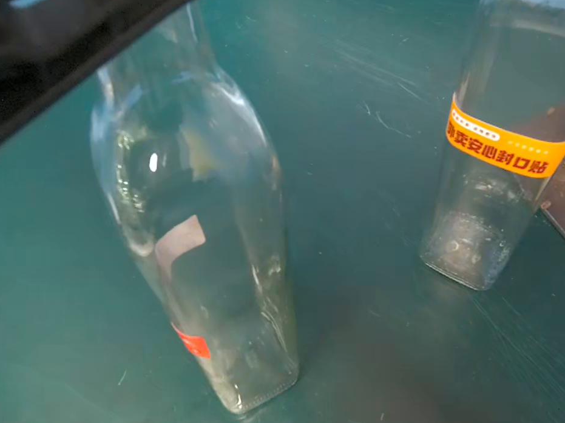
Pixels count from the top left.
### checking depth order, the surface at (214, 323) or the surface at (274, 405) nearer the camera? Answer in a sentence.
That would be the surface at (214, 323).

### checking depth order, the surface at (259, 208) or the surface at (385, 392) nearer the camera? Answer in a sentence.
That would be the surface at (259, 208).

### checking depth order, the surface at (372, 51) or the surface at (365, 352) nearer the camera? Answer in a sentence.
That would be the surface at (365, 352).

